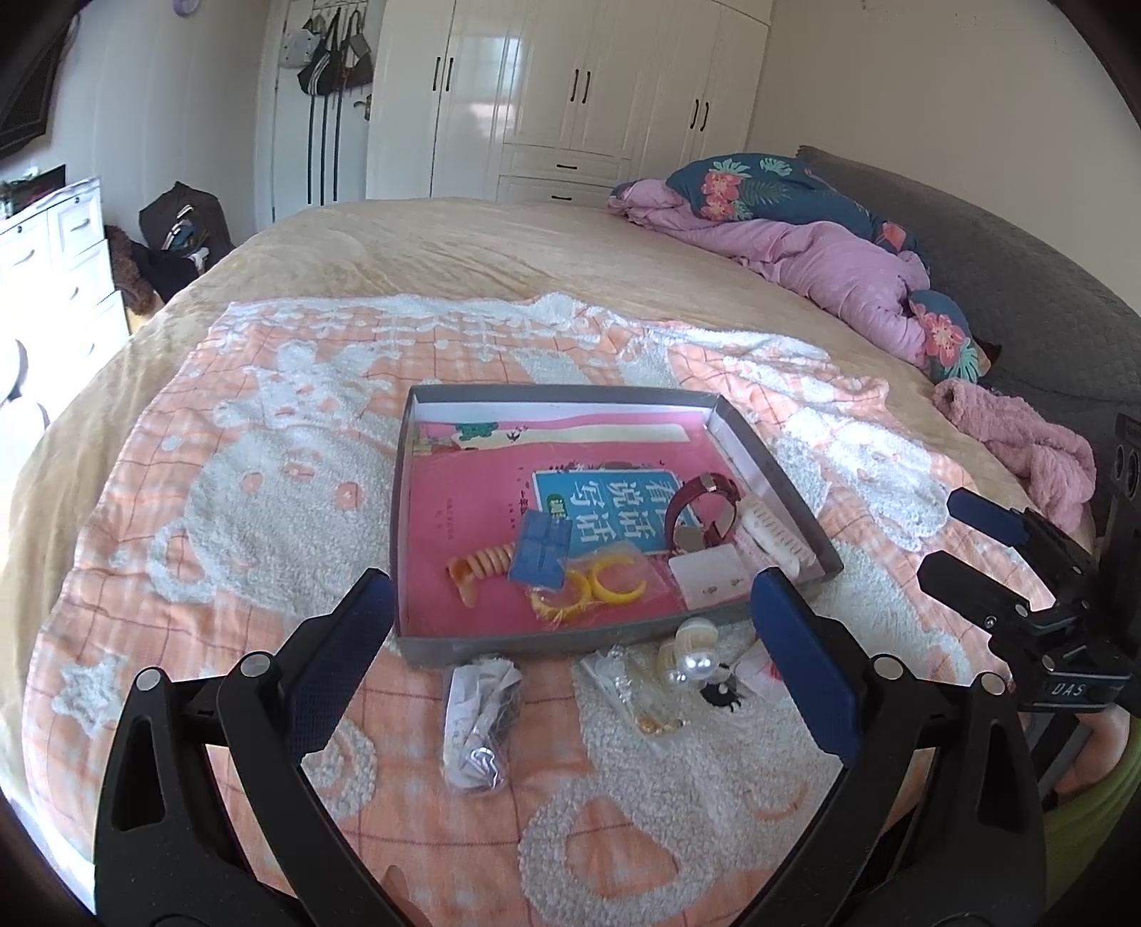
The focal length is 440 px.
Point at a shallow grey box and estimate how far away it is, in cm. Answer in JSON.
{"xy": [429, 403], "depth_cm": 36.2}
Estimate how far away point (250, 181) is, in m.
2.02
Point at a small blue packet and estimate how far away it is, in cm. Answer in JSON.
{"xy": [544, 535], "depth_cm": 25.1}
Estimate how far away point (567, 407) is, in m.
0.40
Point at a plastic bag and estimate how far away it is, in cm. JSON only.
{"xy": [481, 709], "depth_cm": 18.0}
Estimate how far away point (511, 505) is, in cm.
31.5
